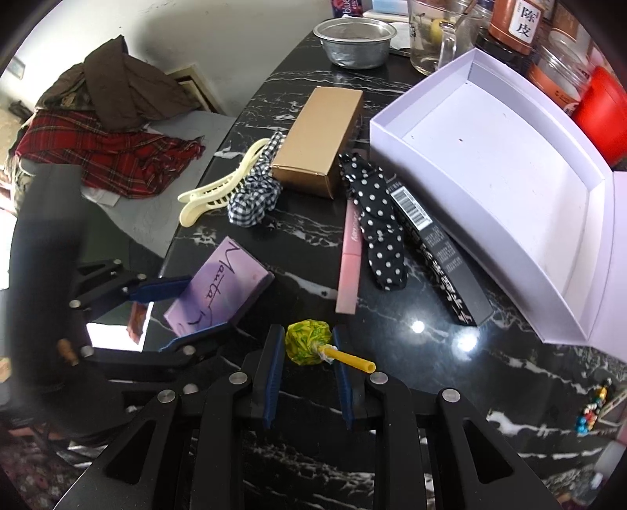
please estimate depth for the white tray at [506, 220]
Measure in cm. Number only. 15.1
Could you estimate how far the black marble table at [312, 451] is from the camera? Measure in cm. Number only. 15.0
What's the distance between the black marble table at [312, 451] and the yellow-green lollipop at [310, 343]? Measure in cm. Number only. 11.3
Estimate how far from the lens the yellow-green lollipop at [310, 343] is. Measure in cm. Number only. 11.5
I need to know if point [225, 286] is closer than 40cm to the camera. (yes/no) yes
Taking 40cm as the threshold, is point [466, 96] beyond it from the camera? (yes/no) no
